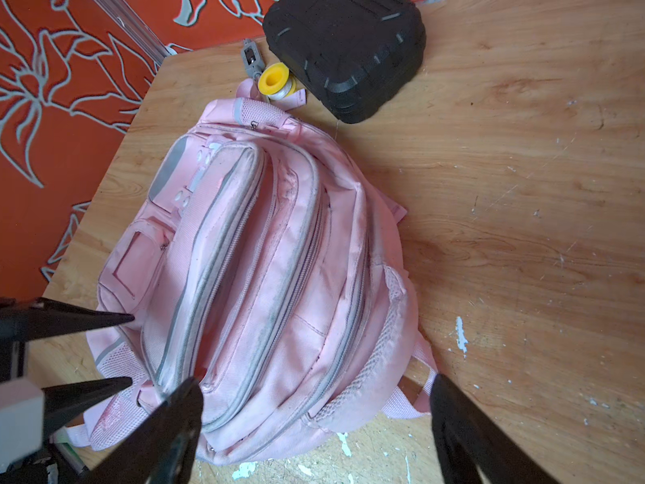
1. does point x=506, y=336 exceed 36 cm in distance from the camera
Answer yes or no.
no
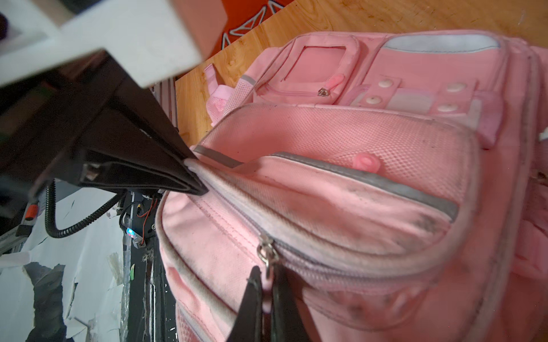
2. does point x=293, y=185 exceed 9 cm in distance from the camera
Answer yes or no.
yes
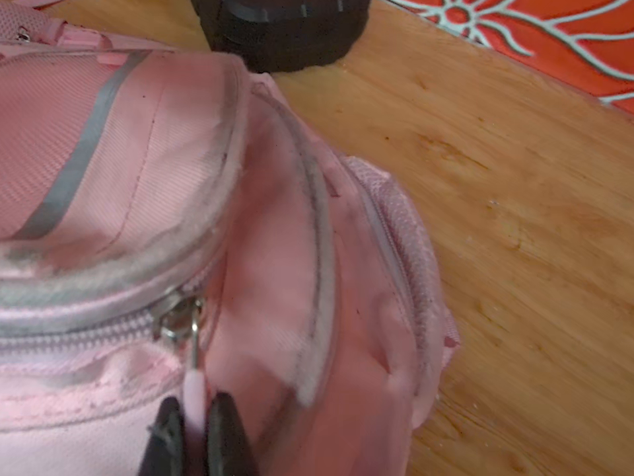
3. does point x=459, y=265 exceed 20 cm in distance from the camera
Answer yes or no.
yes
